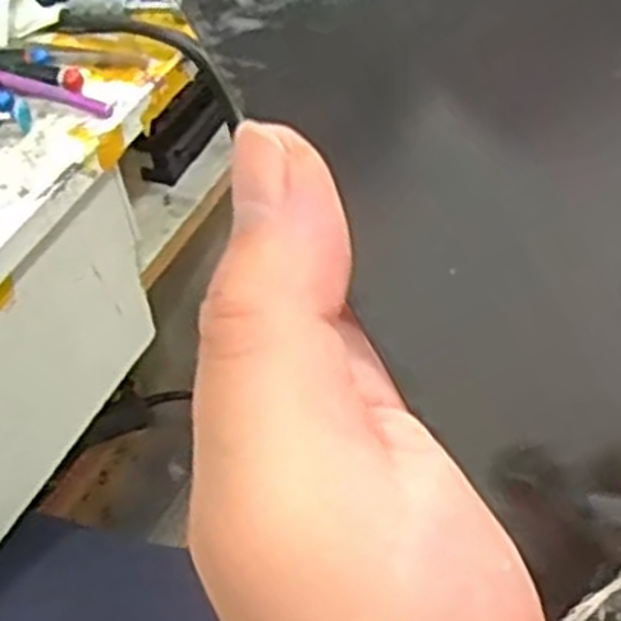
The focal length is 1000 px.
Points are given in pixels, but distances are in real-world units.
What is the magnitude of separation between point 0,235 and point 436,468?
0.383 m

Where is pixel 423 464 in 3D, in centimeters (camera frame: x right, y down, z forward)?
(1.8, 2.4, 15.6)

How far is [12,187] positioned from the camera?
20.33 inches

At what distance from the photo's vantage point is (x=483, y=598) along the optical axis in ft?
0.475

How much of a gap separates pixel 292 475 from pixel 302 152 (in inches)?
1.94

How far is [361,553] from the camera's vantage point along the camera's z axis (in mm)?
139

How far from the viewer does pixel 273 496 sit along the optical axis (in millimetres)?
141

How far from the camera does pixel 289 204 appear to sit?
0.151 m

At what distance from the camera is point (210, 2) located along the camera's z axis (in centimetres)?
16.3

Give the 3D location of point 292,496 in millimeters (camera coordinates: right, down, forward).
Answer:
(-2, 26, 140)

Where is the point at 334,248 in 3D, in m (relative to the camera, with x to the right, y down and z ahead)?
(0.003, -0.009, 0.152)

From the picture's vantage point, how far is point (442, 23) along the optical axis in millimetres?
176

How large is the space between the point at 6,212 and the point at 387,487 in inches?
15.88

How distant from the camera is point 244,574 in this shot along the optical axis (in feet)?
0.479

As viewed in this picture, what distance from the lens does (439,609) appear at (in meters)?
0.140
